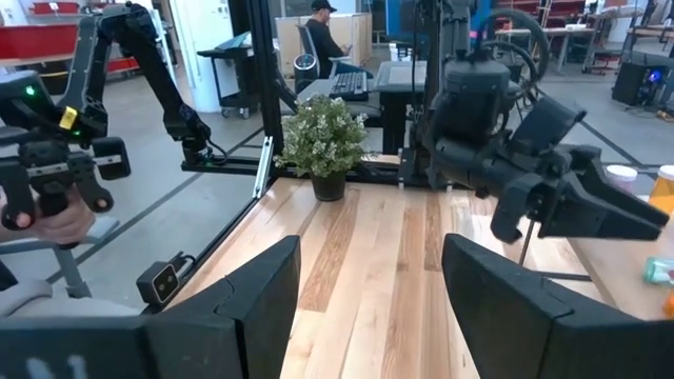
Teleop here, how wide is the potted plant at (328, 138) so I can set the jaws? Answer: 16.4 centimeters
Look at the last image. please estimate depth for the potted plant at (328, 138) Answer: 64.3 centimeters
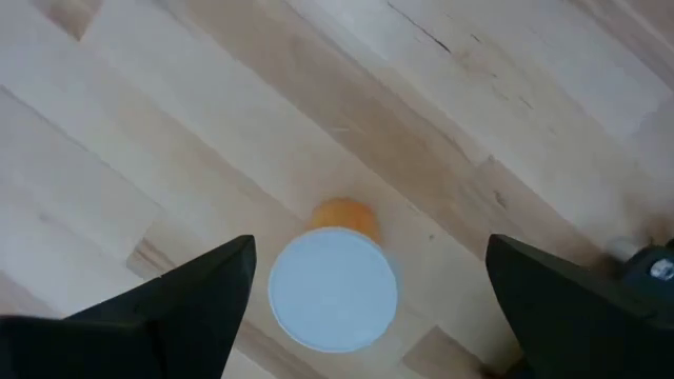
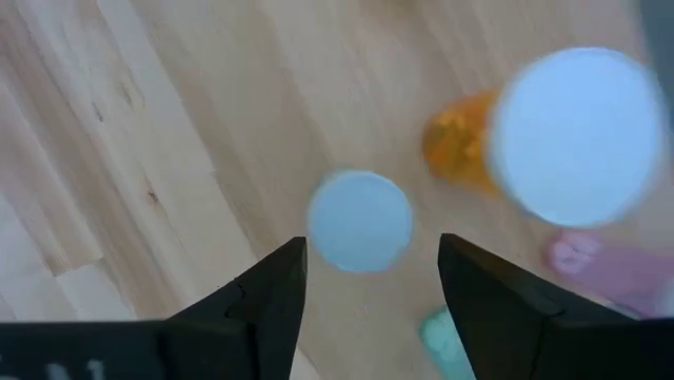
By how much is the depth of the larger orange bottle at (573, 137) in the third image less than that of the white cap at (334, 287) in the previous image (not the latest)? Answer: 3.4 centimeters
